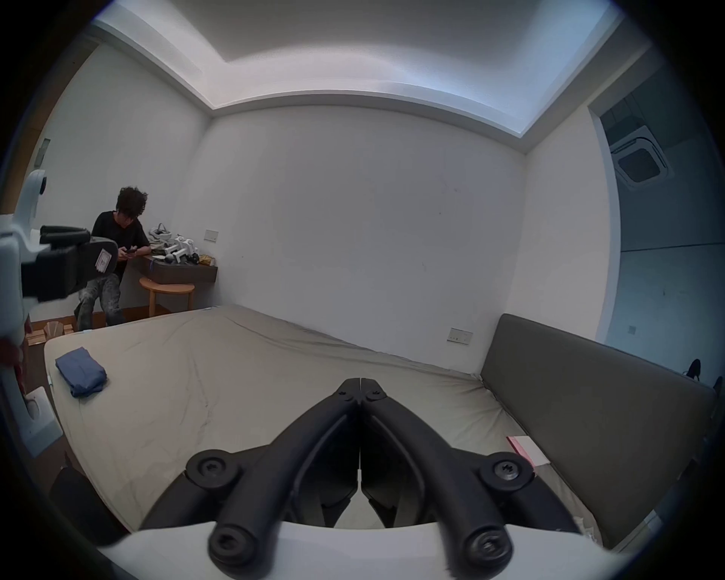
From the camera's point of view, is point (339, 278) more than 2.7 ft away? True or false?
true
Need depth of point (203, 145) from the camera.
5.1 ft
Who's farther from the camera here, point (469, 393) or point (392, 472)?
point (469, 393)
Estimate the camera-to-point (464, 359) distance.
4.5 ft
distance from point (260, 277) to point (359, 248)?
2.6 ft
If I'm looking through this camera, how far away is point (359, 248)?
4.7 ft
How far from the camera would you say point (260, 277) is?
5.0 ft
